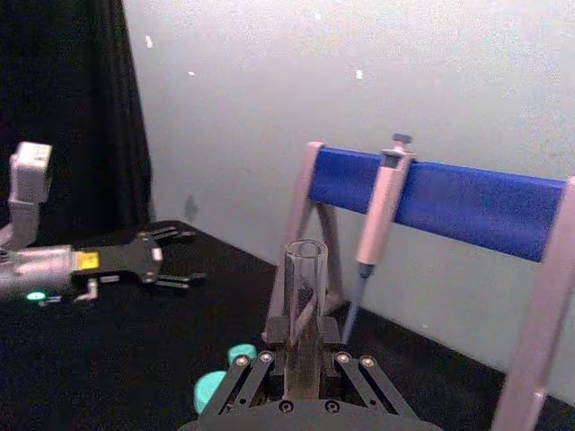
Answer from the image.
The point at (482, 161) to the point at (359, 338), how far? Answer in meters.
0.287
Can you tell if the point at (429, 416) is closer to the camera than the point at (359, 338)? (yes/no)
yes
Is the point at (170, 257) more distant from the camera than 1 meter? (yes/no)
no
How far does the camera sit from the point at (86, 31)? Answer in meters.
0.892
